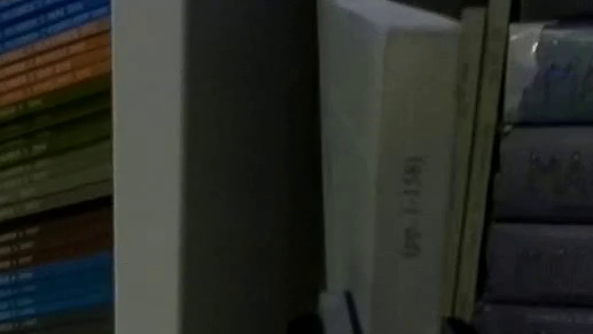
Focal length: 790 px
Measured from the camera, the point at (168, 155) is 24.7cm away.
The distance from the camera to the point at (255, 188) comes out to 33.2cm.
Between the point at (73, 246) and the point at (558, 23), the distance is 25.0cm.
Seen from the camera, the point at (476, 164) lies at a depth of 36.8cm.
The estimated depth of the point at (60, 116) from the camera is 39.9cm.
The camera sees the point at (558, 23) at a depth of 35.0cm.
